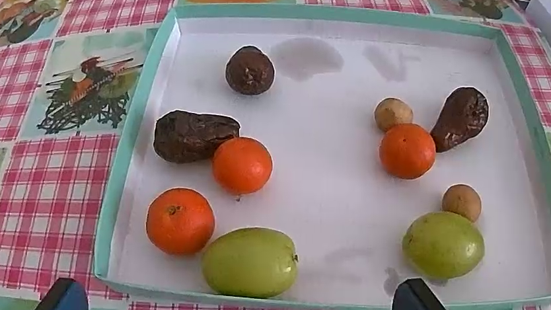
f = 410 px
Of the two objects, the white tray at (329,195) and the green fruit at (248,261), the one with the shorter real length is the green fruit.
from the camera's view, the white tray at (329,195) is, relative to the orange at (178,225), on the right.
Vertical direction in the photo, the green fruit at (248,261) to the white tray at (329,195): up.
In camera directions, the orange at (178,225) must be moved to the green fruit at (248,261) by 37 millimetres to the right, 16 millimetres down and 15 millimetres back.
